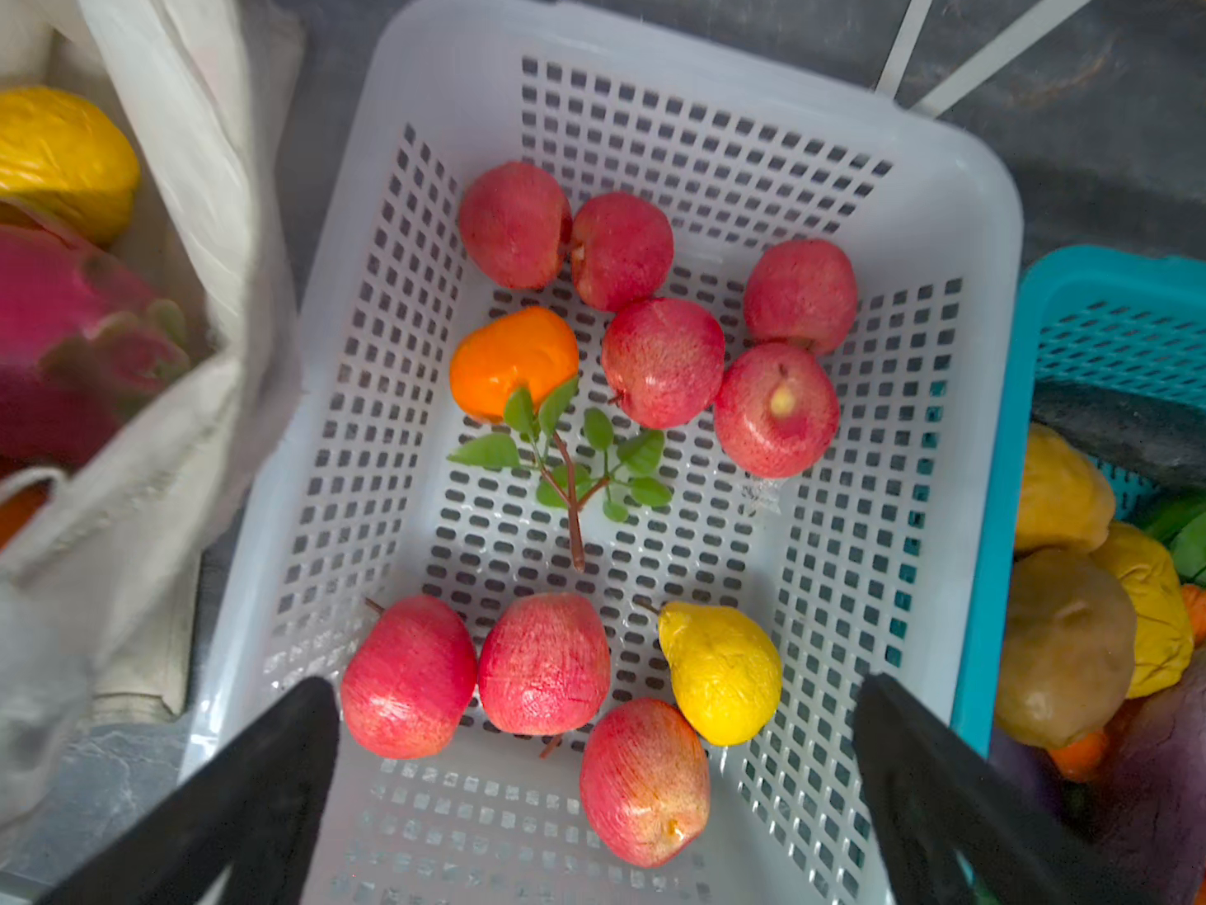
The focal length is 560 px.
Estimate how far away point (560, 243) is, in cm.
26.6
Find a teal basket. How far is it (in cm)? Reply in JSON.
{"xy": [1194, 360], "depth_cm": 27.1}
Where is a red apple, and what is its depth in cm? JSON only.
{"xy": [776, 407], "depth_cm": 26.2}
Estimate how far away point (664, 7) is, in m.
0.333
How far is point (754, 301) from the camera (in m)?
0.278
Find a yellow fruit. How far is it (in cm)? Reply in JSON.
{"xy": [727, 672], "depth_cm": 25.1}
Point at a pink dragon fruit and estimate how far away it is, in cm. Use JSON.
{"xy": [7, 332], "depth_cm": 20.1}
